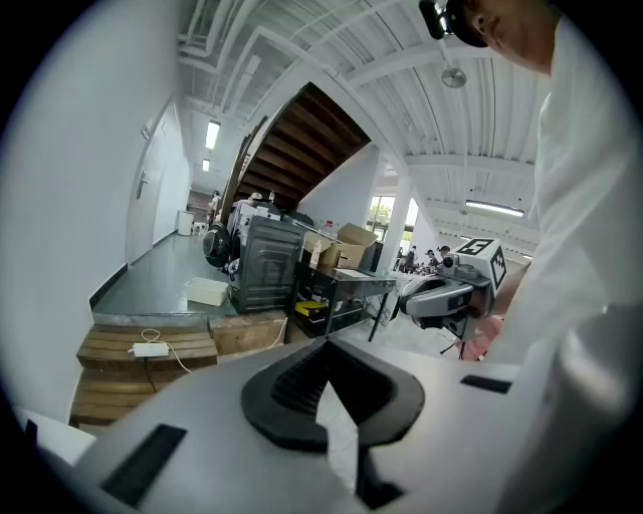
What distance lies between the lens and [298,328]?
4.508ft

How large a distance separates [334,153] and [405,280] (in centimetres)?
234.6

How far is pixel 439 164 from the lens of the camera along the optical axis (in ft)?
5.926

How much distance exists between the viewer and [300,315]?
1.469 meters

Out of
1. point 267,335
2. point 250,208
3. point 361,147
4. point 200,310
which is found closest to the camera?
point 200,310

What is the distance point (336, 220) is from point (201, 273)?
7.127ft

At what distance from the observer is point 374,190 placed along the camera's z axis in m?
2.101

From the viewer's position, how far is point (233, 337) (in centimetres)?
104.6

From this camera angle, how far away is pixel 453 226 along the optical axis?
3.936m

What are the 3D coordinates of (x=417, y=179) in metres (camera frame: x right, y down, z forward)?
(1.949, -1.639, 2.638)

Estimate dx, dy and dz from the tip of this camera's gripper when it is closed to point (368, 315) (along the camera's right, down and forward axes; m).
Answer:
(0.590, 0.718, 1.793)

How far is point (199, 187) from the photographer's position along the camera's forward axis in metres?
4.024

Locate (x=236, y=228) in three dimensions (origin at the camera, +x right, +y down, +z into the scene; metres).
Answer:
(-0.865, -0.297, 1.378)

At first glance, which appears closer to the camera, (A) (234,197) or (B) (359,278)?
(B) (359,278)

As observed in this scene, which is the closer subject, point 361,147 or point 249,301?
point 249,301

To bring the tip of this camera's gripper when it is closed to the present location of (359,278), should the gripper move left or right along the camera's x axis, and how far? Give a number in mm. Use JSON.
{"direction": "right", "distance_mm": 298}

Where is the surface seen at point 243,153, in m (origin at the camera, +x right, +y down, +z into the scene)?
(-1.428, -1.889, 2.215)

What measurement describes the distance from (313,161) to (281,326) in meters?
2.520

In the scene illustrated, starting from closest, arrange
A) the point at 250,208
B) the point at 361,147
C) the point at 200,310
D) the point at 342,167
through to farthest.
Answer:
the point at 200,310 < the point at 250,208 < the point at 361,147 < the point at 342,167

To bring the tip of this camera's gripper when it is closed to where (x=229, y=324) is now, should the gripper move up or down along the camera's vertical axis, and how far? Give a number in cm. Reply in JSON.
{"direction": "down", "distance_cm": 47.3}

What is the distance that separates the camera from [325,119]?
1.653 m

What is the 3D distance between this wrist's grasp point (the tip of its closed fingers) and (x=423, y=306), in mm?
129

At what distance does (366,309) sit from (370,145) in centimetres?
258.2

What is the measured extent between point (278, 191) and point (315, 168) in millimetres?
852

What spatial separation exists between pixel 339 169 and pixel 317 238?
173.6 cm

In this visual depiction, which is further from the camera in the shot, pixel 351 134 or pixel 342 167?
pixel 342 167

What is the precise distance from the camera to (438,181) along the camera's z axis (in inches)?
97.35
